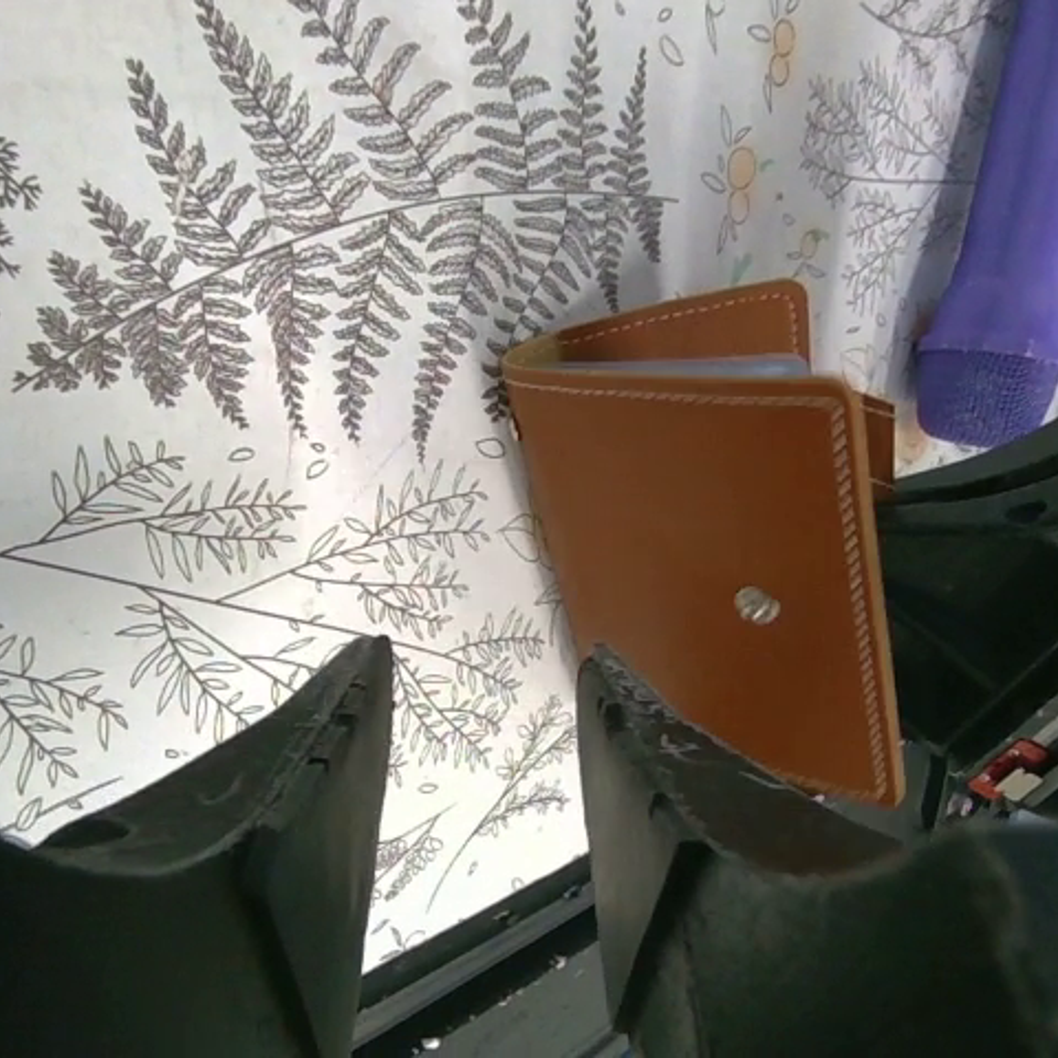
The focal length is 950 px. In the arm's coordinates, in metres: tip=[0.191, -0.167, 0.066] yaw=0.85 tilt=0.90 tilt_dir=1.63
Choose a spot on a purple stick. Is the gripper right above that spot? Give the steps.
Purple stick: pixel (992, 347)
Where the gripper would land: (289, 570)
Offset right in the image ~ 0.249 m
Offset up in the image ~ 0.032 m
Image right, in the arm's axes = (cos(yaw), sin(yaw)) = (cos(0.85), sin(0.85)) = (0.660, 0.751)
Image up, in the arm's axes = (-sin(yaw), cos(yaw)) = (-0.751, 0.660)
Move = offset right * image right + offset up * image up = 0.249 * (0.660, 0.751) + 0.032 * (-0.751, 0.660) = (0.140, 0.208) m
Target = tip + move = (0.191, -0.167) + (0.140, 0.208) = (0.331, 0.041) m
Distance to move = sqrt(0.140**2 + 0.208**2) = 0.251 m
Lined up (within 0.02 m)? 0.251 >= 0.02, so no
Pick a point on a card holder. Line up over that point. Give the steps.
Card holder: pixel (706, 474)
Where the gripper would land: (289, 570)
Offset right in the image ~ 0.059 m
Offset up in the image ~ 0.020 m
Image right, in the arm's axes = (cos(yaw), sin(yaw)) = (cos(0.85), sin(0.85)) = (0.660, 0.751)
Image up, in the arm's axes = (-sin(yaw), cos(yaw)) = (-0.751, 0.660)
Move = offset right * image right + offset up * image up = 0.059 * (0.660, 0.751) + 0.020 * (-0.751, 0.660) = (0.024, 0.058) m
Target = tip + move = (0.191, -0.167) + (0.024, 0.058) = (0.215, -0.109) m
Distance to move = sqrt(0.024**2 + 0.058**2) = 0.063 m
Already lined up (within 0.02 m)? 0.063 >= 0.02, so no
